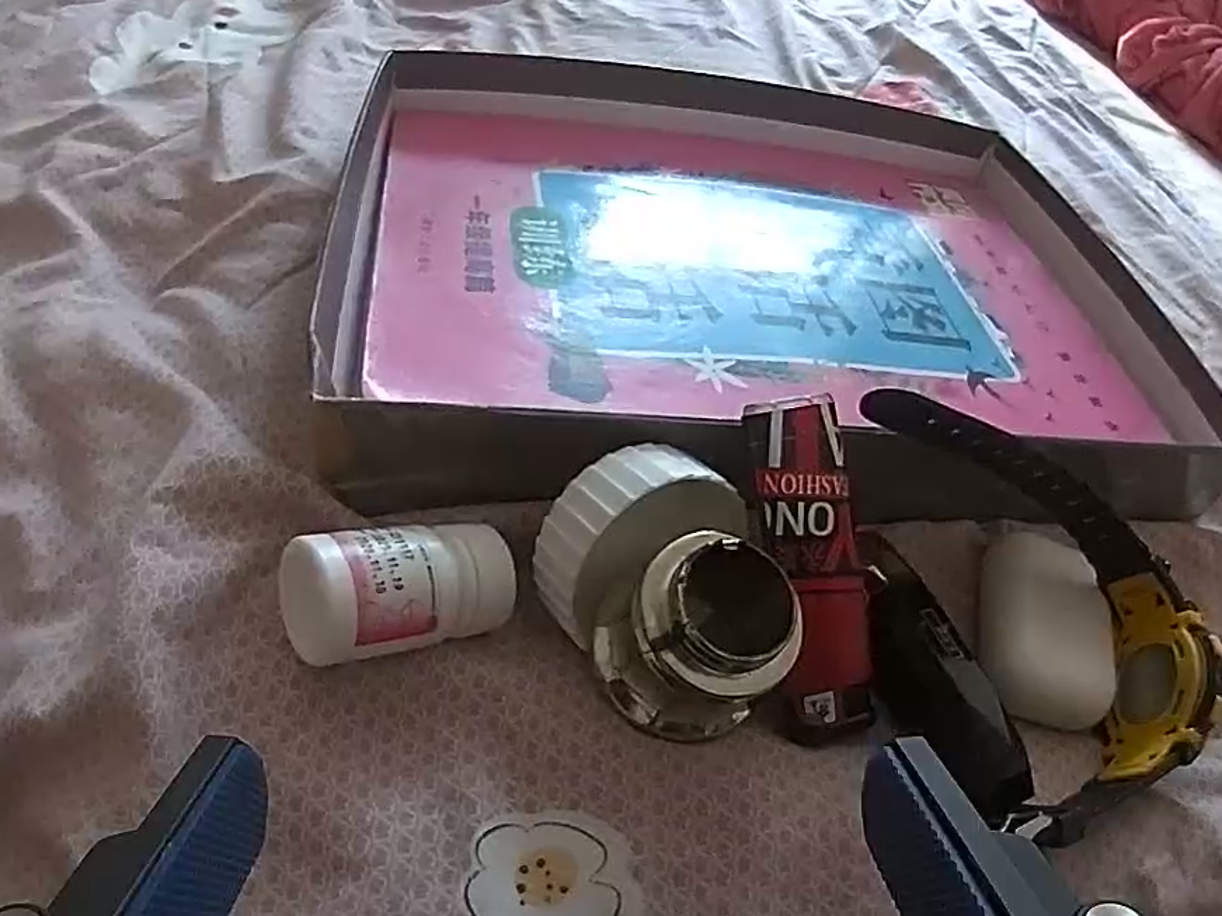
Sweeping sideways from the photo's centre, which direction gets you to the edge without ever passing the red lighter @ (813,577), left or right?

left

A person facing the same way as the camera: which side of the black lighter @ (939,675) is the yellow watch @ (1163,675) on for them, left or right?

right

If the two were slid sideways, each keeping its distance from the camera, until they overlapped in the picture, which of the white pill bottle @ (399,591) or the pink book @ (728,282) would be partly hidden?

the pink book

